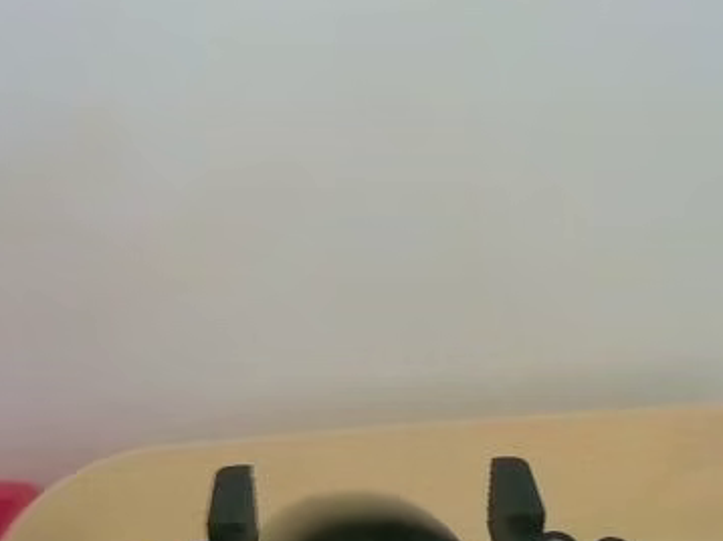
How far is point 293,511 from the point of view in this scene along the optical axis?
14.44 inches

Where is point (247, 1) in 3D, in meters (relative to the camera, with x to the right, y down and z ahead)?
(-0.049, -0.115, 0.345)

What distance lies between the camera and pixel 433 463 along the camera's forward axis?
0.361 metres

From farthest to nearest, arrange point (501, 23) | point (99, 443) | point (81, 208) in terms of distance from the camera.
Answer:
point (99, 443) → point (81, 208) → point (501, 23)

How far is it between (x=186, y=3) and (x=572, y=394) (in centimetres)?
26.7

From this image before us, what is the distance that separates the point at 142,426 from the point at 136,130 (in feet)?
0.537

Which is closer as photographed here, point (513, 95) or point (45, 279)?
point (513, 95)

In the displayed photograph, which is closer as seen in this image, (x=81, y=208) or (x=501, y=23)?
(x=501, y=23)

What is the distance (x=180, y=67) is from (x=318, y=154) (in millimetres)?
72

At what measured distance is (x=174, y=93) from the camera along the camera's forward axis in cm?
36.0

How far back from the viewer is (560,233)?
0.383 metres

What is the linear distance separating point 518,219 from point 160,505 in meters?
0.213

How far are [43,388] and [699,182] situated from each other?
347mm

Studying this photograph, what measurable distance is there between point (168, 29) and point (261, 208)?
9.0 cm

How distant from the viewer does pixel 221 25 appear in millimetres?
349

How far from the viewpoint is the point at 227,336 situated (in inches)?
16.04

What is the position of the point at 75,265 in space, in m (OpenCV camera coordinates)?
(-0.142, -0.002, 0.393)

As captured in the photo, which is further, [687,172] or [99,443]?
[99,443]

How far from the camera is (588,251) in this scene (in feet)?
1.270

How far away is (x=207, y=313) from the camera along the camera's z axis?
403mm

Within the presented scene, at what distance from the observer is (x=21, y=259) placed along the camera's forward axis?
392 mm

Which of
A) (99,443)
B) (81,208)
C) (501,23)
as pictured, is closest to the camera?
(501,23)

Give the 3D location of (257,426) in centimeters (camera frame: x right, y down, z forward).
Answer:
(-5.7, 8.5, 42.8)
